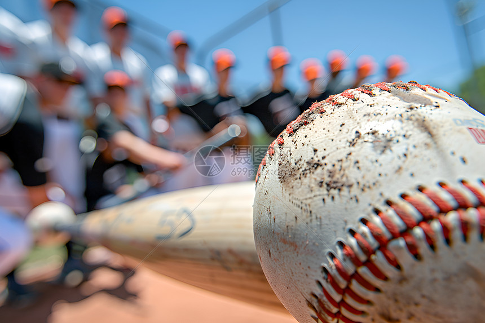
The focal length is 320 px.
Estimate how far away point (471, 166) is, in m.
0.197
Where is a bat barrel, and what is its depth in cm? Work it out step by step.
Position in the image: (188, 239)
Opposite edges: (58, 225), (258, 257)
Apparent size = sqrt((258 - 58)^2 + (257 - 225)^2) = 203 px
Physical size ≈ 22.0 cm
Distance from the camera = focal length * physical size / apparent size = 320 * 22.0 / 203 = 34.7 cm
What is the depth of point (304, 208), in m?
0.224
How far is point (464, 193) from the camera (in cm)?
19.3
